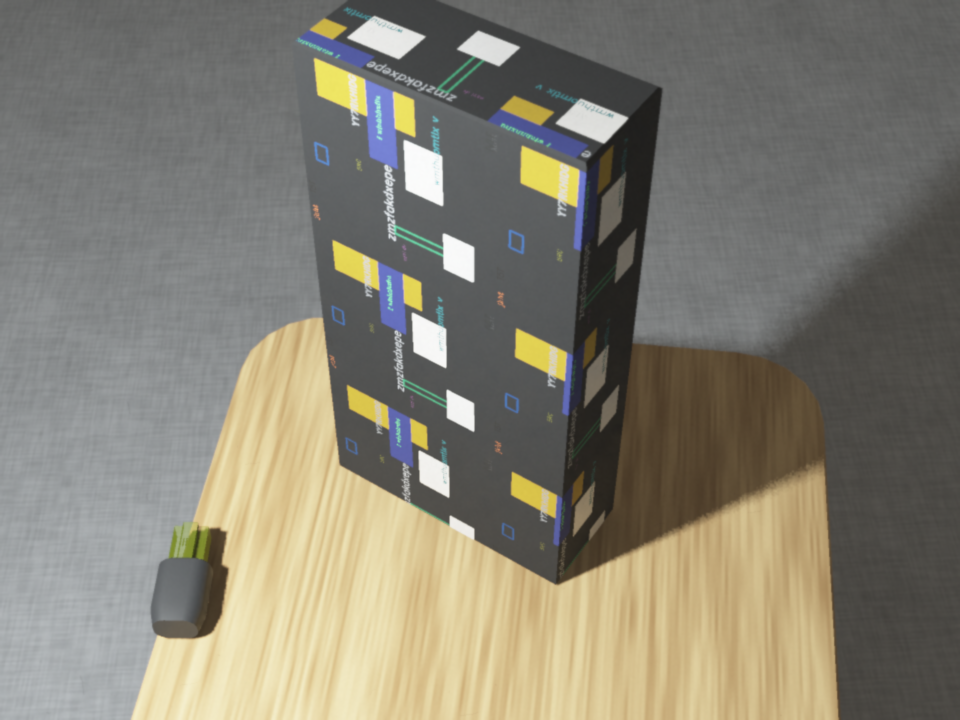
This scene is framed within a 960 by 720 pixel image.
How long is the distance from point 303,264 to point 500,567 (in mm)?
433

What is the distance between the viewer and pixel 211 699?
1.468 ft

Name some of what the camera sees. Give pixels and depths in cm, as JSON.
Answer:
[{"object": "plug", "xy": [183, 584], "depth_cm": 46.1}]

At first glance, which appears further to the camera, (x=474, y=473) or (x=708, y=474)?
(x=708, y=474)

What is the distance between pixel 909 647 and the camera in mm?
697

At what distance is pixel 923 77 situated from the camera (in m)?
1.01

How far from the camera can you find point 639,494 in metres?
0.50

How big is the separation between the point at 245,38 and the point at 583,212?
0.74m

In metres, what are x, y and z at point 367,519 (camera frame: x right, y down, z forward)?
(-0.039, 0.055, 0.495)

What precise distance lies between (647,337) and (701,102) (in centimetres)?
23.1

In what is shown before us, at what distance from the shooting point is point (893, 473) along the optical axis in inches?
30.29

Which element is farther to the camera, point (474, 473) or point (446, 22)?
point (474, 473)

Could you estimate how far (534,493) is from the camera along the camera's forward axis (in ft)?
1.47

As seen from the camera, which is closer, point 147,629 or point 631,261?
point 631,261

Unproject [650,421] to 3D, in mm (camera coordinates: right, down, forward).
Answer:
(63, 23, 525)

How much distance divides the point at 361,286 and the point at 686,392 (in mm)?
158

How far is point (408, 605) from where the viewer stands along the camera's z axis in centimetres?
47.1

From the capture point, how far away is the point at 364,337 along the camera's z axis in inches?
17.60
